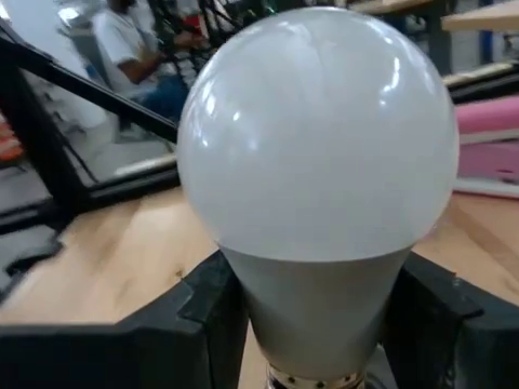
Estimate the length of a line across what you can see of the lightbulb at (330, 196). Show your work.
Real size ~ 4.9 cm
Endpoints: (216, 244), (458, 143)
Size in the image = sqrt((458 - 216)**2 + (244 - 143)**2) = 262 px
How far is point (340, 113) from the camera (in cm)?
5.7
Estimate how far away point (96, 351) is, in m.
0.035
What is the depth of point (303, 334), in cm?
7.5
